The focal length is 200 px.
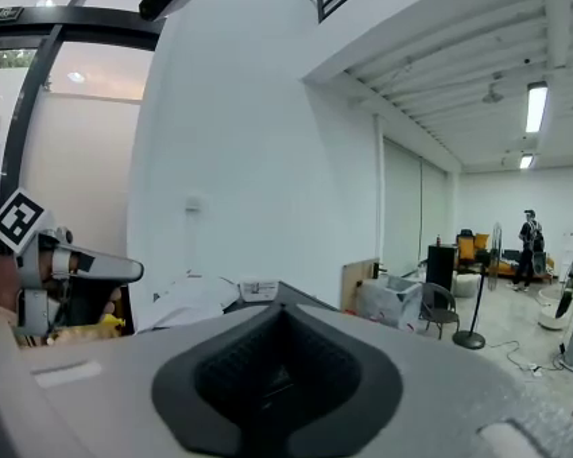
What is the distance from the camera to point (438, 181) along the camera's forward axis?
12.868 ft

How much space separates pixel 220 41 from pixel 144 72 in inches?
24.41

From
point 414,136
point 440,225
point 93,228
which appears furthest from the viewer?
point 440,225

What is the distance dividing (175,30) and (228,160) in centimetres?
104.9

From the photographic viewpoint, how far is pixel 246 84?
125.2 centimetres

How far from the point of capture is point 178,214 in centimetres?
111.8

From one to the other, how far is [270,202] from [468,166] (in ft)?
17.66

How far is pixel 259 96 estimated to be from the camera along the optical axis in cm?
131.6

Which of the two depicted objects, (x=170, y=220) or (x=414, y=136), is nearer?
(x=170, y=220)

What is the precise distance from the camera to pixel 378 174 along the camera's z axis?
85.96 inches

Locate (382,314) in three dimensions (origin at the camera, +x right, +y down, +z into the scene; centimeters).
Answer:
(88.8, 81.0, 177.4)

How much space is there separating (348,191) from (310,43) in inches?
55.77

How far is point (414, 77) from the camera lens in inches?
62.36

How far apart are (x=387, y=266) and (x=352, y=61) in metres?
2.55

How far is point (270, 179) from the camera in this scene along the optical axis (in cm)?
142.4

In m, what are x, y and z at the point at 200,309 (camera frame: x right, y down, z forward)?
(-0.254, 0.243, 0.571)

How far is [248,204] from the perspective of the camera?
1.35m

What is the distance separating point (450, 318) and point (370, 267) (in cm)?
108.5

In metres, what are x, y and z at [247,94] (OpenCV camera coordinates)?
(-0.278, -0.955, 1.266)

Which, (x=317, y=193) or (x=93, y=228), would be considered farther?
(x=317, y=193)

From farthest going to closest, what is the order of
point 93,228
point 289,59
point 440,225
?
point 440,225
point 289,59
point 93,228

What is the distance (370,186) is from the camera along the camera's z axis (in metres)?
2.12

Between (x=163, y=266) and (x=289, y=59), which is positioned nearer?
(x=163, y=266)
